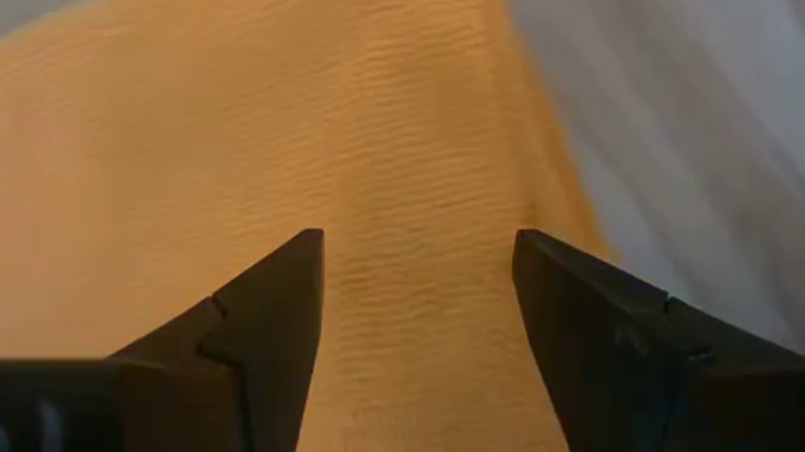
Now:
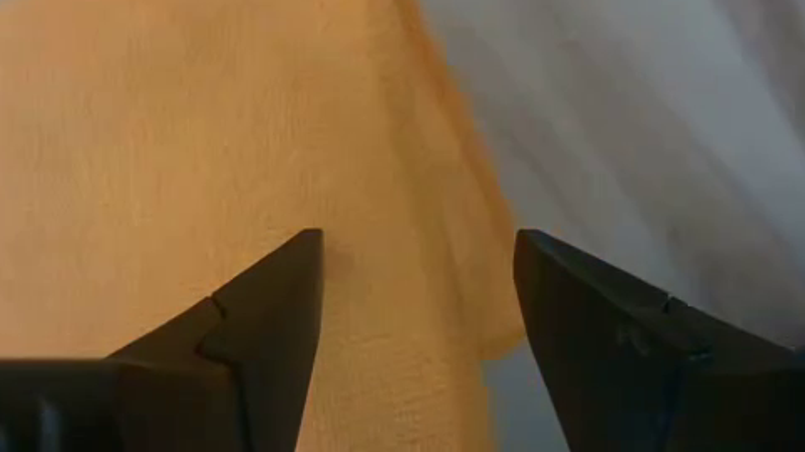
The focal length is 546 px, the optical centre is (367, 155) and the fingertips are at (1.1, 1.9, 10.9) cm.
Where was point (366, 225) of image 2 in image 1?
[442, 225]
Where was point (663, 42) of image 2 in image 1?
[739, 41]
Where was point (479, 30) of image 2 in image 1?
[564, 30]
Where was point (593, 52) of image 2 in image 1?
[673, 51]
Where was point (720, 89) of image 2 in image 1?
[791, 88]
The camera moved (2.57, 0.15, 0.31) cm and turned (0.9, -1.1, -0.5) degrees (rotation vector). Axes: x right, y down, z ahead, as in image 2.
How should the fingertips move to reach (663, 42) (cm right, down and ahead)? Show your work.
Same point in image 1: (739, 41)
Lens distortion: small
Without the rotation = (739, 41) rotated by (-0.9, 1.1, 0.5) degrees = (754, 52)
Parallax in x = 754 − 663 = 91 px
Pixels from centre = 754 − 367 = 387 px
Depth = (focal length × move right − pixels from centre × move ahead) / parallax = (546 × 2.57 − 387 × 0.31) / 91 = (1403.22 − 119.97) / 91 = 1283.25 / 91 = 14.1 cm
Right of the camera = (x − centre x) × depth / focal length = (663 − 367) × 14.1 / 546 = 7.6 cm
Down from the camera = (y − centre y) × depth / focal length = (42 − 155) × 14.1 / 546 = -2.9 cm
From the fingertips = (right, down, depth) − fingertips = (7.6, -2.9, 14.1) − (1.1, 1.9, 10.9) = (6.5, -4.8, 3.2) cm
Would closing now pinch that exact spot? no
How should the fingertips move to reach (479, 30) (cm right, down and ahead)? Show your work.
Same point in image 1: (564, 30)
Lens distortion: small
Without the rotation = (564, 30) rotated by (-0.9, 1.1, 0.5) degrees = (576, 40)
Parallax in x = 576 − 479 = 97 px
Pixels from centre = 576 − 367 = 209 px
Depth = (focal length × move right − pixels from centre × move ahead) / parallax = (546 × 2.57 − 209 × 0.31) / 97 = (1403.22 − 64.79) / 97 = 1338.43 / 97 = 13.8 cm
Right of the camera = (x − centre x) × depth / focal length = (479 − 367) × 13.8 / 546 = 2.8 cm
Down from the camera = (y − centre y) × depth / focal length = (30 − 155) × 13.8 / 546 = -3.2 cm
From the fingertips = (right, down, depth) − fingertips = (2.8, -3.2, 13.8) − (1.1, 1.9, 10.9) = (1.7, -5.1, 2.9) cm
Would closing now pinch that exact spot? no
